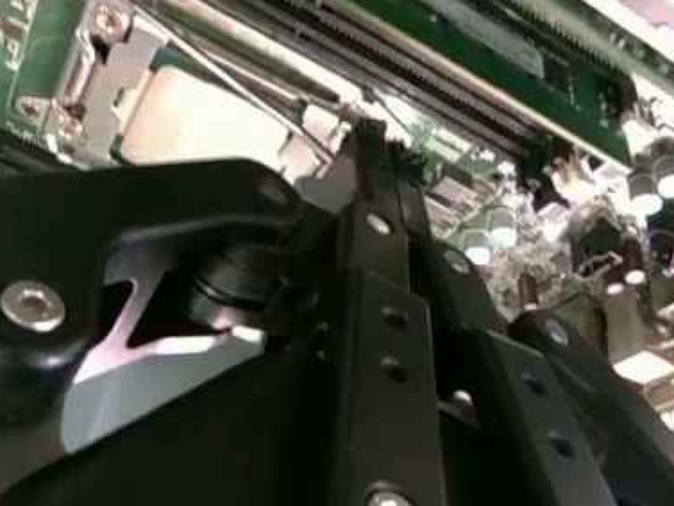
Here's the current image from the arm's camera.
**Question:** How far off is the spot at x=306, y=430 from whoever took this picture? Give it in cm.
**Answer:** 7.7 centimeters or so.

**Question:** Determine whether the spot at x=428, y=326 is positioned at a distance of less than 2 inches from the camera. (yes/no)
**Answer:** No.

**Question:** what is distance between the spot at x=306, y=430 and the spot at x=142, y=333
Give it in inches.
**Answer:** Estimated: 1.4 inches.

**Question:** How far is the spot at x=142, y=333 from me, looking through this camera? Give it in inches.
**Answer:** It's about 4.0 inches away.

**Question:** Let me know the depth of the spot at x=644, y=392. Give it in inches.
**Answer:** Approximately 9.2 inches.

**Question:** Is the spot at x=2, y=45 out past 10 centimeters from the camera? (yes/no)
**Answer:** Yes.

